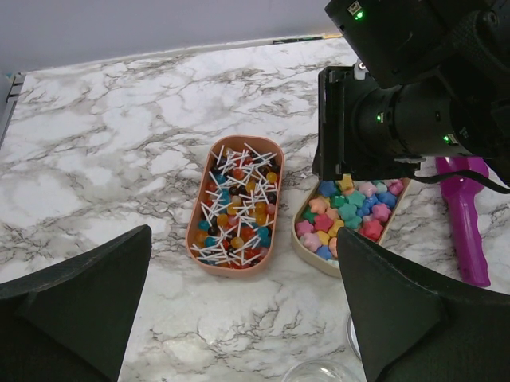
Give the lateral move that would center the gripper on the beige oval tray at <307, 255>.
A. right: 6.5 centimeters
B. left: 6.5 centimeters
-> A
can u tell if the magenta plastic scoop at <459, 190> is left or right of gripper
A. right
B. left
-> A
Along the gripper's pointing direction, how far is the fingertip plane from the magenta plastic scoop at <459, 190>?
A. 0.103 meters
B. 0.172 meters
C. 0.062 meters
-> B
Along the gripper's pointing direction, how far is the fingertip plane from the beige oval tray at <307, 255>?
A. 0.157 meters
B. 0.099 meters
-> B
